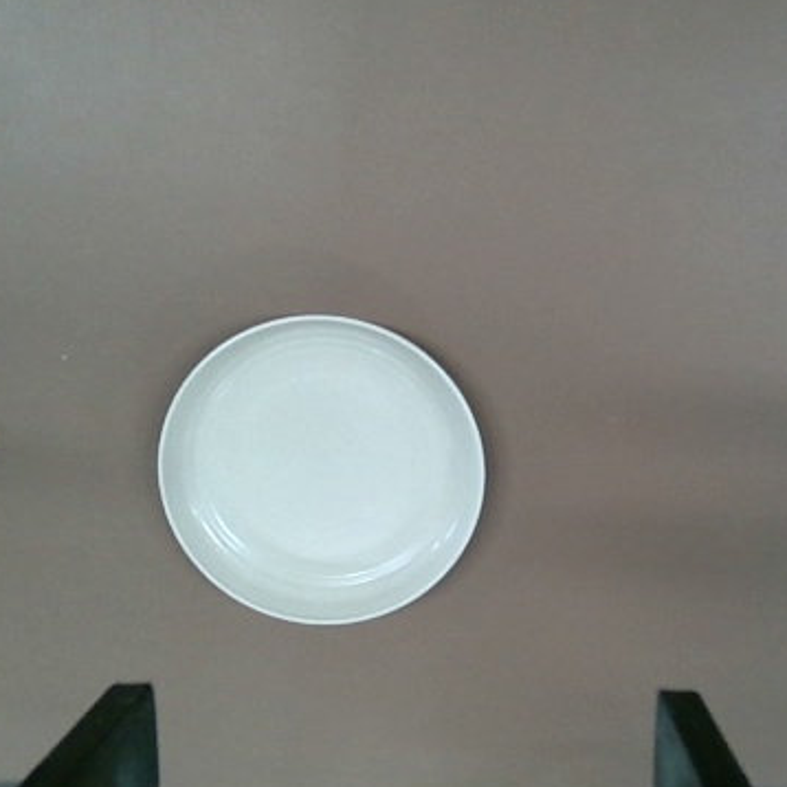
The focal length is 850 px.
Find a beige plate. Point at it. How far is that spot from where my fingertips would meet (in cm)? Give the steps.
Where the fingertips would meet: pixel (413, 708), depth ≈ 16.4 cm
Beige plate: pixel (319, 471), depth ≈ 54.2 cm
Forward = object depth − fingertip depth = 54.2 − 16.4 = 37.8 cm
Right of the fingertips ≈ -8.4 cm
Down from the fingertips ≈ -1.4 cm
Straight-line distance = √(forward² + right² + down²) = √(37.8² + (-8.4)² + (-1.4)²) = 38.7 cm
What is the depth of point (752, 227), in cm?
51.2
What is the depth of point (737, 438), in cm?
54.3
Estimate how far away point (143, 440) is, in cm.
54.0
